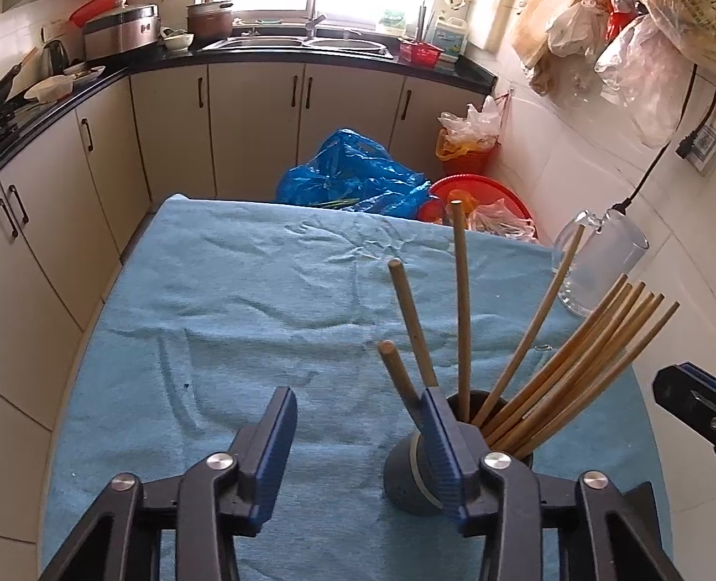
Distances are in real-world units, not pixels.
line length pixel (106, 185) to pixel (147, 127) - 32 cm
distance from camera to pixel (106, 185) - 99 cm
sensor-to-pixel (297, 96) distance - 111 cm
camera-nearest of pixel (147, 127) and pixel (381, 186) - pixel (381, 186)
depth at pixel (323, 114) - 118 cm
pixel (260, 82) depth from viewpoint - 106 cm
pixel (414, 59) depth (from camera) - 108 cm
